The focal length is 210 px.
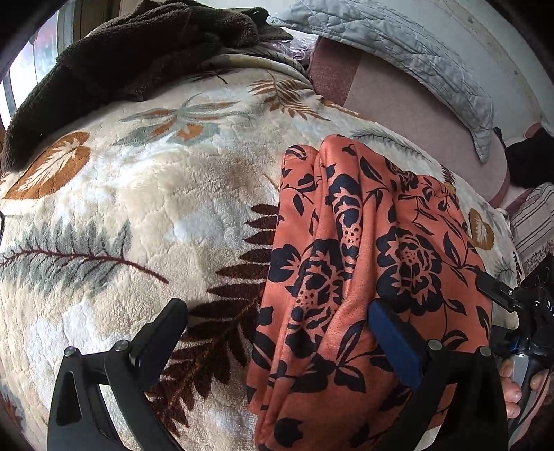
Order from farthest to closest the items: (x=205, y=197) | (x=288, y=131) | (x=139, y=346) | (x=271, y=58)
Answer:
1. (x=271, y=58)
2. (x=288, y=131)
3. (x=205, y=197)
4. (x=139, y=346)

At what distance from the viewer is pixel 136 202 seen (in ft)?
0.43

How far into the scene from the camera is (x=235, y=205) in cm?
15.4

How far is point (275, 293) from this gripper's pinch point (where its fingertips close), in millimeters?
9

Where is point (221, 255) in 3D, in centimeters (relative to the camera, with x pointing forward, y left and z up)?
(13.3, 3.5, -1.1)

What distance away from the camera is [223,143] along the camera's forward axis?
0.582 ft

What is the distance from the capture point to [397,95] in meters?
0.34

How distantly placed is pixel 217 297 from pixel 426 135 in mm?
574

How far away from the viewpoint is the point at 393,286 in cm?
9.9

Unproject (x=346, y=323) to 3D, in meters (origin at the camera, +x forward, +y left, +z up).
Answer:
(0.096, -0.035, -0.042)

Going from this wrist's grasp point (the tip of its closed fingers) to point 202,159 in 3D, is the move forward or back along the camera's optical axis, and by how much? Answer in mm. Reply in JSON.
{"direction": "forward", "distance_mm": 21}

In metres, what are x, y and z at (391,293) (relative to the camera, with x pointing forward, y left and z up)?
(0.098, -0.061, -0.029)

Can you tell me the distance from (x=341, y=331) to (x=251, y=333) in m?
0.05

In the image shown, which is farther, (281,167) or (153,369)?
(281,167)

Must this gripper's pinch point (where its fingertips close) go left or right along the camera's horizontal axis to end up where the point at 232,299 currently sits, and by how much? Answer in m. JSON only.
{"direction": "left", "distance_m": 0.027}

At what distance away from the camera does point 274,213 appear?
0.17 meters

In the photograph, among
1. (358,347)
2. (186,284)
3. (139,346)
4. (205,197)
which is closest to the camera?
(139,346)

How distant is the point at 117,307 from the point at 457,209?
344 millimetres

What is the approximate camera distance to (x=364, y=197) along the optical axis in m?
0.12

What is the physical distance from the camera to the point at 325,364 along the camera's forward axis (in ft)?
0.29

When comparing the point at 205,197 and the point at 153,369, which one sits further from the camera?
the point at 205,197

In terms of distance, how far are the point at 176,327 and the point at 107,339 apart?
0.180ft

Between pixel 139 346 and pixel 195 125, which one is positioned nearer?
pixel 139 346

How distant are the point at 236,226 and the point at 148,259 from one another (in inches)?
2.55

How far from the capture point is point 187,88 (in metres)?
0.25

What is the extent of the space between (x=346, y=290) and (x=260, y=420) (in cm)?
8.2

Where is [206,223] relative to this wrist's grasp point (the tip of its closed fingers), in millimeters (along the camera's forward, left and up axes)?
(6, 46, 45)
